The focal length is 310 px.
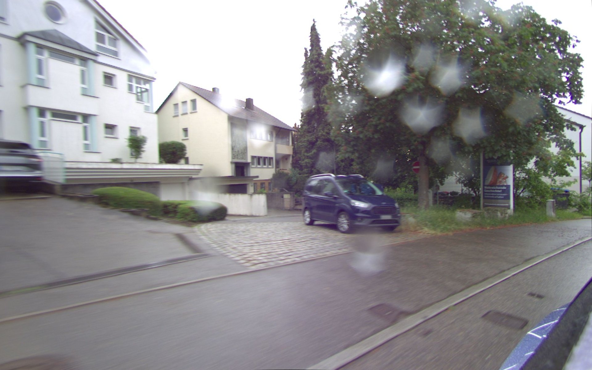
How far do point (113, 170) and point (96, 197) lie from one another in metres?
7.74

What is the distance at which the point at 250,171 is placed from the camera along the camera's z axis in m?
29.6

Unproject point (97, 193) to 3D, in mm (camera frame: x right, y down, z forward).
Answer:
(-6029, 370, 9501)

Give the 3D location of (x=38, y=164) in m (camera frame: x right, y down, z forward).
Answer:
(-7.53, -0.49, 9.08)

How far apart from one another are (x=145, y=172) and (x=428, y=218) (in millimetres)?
15084

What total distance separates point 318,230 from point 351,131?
4099mm

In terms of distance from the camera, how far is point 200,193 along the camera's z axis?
21043 mm

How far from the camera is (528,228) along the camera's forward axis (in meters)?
9.97

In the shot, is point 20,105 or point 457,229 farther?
point 20,105

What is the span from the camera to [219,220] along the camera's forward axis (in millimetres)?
12030

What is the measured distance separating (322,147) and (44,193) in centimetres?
2023

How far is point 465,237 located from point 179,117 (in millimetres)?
28340

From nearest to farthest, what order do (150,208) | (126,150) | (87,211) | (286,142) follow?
1. (87,211)
2. (150,208)
3. (126,150)
4. (286,142)

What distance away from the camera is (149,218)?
8.55m

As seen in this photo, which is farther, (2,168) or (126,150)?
(126,150)

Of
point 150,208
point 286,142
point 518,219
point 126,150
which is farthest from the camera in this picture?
point 286,142

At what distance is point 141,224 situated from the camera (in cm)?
778

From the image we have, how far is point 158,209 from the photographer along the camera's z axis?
9.99 meters

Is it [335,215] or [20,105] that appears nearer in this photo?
[335,215]

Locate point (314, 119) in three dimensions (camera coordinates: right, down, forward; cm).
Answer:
(202, -525, 2683)

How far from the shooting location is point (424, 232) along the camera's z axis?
27.8 feet

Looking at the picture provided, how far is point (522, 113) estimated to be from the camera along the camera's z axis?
10700 mm

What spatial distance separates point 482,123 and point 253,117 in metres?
21.6
